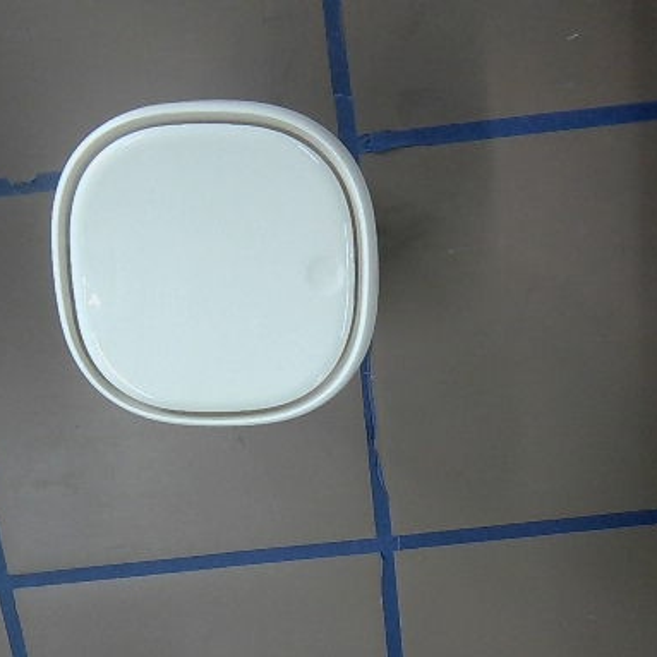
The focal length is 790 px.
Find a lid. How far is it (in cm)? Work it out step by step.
Location: (216, 258)
Opposite edges: (54, 263), (376, 263)
Apparent size = 376 - 54 = 322 px
Physical size ≈ 13.0 cm
Depth = focal length × physical size / apparent size = 790 × 13.0 / 322 = 31.9 cm
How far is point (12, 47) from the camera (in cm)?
42.0
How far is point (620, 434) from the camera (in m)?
0.48
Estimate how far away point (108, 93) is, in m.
0.43
